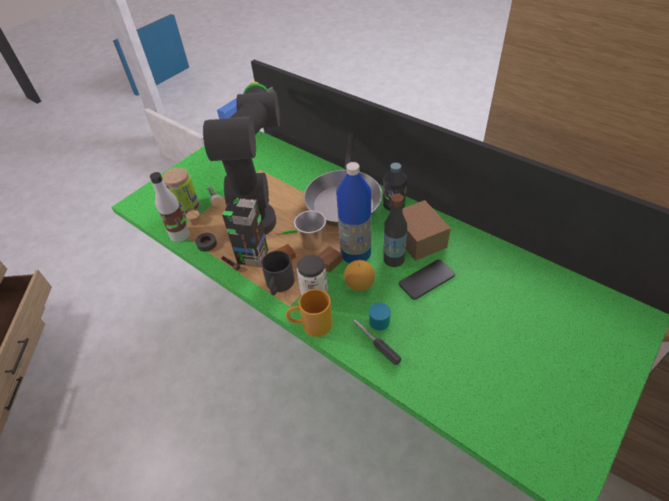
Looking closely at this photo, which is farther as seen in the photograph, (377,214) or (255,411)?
(255,411)

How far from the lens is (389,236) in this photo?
1.274 m

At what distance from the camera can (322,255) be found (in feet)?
4.446

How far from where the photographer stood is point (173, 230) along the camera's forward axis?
142.9 centimetres

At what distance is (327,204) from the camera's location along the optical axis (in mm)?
1534

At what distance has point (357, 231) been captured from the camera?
1.273 meters

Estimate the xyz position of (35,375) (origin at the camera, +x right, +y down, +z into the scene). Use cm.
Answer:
(-125.1, 52.3, 204.3)

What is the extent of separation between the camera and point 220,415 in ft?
6.169

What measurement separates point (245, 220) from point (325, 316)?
322 mm

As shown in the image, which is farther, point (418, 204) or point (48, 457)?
point (48, 457)

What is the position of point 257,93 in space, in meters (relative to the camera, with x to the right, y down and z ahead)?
(-0.221, -0.453, 1.410)

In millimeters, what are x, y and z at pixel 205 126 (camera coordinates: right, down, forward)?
(-313, -301, 1183)

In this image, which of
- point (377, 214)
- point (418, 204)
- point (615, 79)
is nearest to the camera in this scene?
point (418, 204)

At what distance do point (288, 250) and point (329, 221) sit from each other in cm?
15.2

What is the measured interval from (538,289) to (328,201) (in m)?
0.667

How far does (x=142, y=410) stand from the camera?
6.272ft

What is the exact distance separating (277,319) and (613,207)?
2.986ft

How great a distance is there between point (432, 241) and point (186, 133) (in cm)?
181.5

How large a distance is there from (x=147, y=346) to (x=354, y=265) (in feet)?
4.125

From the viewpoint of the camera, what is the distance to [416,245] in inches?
51.85

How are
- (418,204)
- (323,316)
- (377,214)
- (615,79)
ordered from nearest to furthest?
(323,316)
(418,204)
(377,214)
(615,79)

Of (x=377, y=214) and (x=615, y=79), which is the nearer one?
(x=377, y=214)

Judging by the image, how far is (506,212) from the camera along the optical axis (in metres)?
1.485
